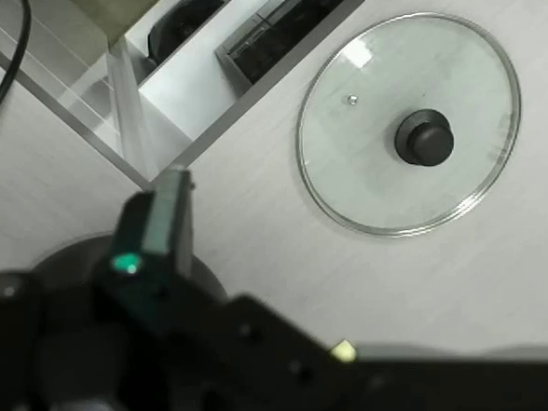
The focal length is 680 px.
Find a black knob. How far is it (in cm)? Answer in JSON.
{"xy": [421, 133], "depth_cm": 69.5}
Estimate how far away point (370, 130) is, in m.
0.72
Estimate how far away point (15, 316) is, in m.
0.10
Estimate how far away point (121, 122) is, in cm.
90.5
